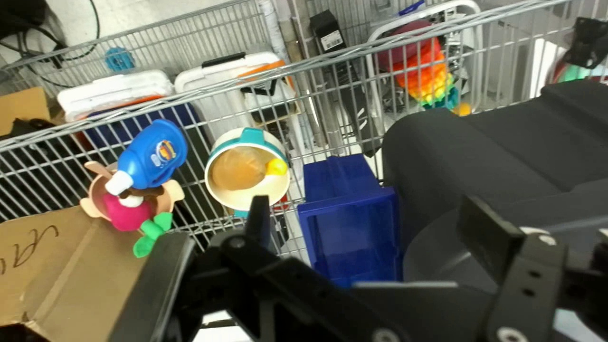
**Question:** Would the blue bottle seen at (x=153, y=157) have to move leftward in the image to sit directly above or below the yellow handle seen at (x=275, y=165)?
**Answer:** No.

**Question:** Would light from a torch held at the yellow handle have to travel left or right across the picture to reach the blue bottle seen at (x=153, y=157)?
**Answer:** Left.

